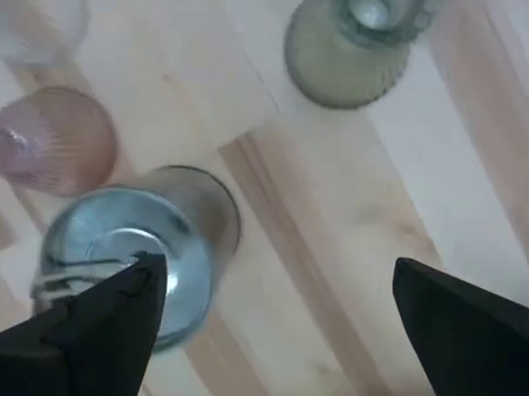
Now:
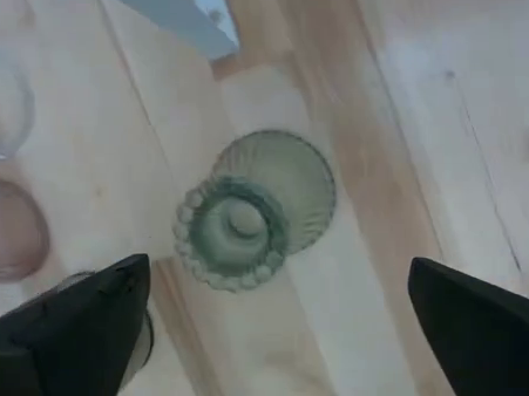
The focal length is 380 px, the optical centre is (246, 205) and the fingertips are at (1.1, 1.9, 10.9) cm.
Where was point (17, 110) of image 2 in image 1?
[74, 14]
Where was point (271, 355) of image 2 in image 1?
[364, 213]
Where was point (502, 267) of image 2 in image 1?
out of view
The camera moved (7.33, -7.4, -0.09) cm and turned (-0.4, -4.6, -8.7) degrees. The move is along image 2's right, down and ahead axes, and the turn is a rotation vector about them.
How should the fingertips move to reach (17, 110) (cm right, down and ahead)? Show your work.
In image 1: (74, 14)
Lens distortion: small
Corrected for the turn = (74, 14) rotated by (0.4, 4.6, 8.7) degrees = (139, -5)
Parallax in x = 139 - 17 = 122 px
Pixels from centre = 139 - 246 = -107 px
Depth = (focal length * move right - pixels from centre * move ahead) / parallax = (380 * 7.33 - (-107) * (-0.09)) / 122 = (2785.4 - 9.63) / 122 = 2775.77 / 122 = 22.8 cm
Right of the camera: about -13.9 cm
Down from the camera: about -5.8 cm
Offset = (right, down, depth) - fingertips = (-13.9, -5.8, 22.8) - (1.1, 1.9, 10.9) = (-15.0, -7.7, 11.9) cm
Between the fingers? no
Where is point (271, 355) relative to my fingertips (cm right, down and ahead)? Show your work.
In image 1: (364, 213)
Lens distortion: small
Corrected for the turn = (364, 213) rotated by (0.4, 4.6, 8.7) degrees = (396, 231)
Parallax in x = 396 - 271 = 125 px
Pixels from centre = 396 - 246 = 150 px
Depth = (focal length * move right - pixels from centre * move ahead) / parallax = (380 * 7.33 - 150 * (-0.09)) / 125 = (2785.4 - (-13.5)) / 125 = 2798.9 / 125 = 22.4 cm
Right of the camera = (x - centre x) * depth / focal length = (271 - 246) * 22.4 / 380 = 1.5 cm
Down from the camera = (y - centre y) * depth / focal length = (355 - 205) * 22.4 / 380 = 8.8 cm
Offset = (right, down, depth) - fingertips = (1.5, 8.8, 22.4) - (1.1, 1.9, 10.9) = (0.4, 6.9, 11.5) cm
Between the fingers? no
